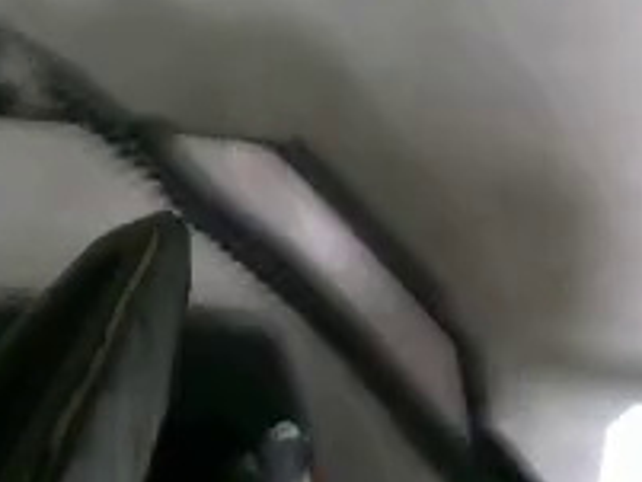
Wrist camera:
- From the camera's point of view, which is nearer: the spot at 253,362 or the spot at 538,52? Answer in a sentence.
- The spot at 253,362 is in front.
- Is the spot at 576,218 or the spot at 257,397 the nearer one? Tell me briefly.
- Closer: the spot at 257,397
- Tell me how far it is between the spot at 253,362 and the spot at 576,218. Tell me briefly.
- Estimated: 0.306 m.
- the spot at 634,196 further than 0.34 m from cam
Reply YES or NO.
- YES
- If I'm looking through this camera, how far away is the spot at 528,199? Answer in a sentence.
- The camera is 0.757 m from the spot at 528,199.
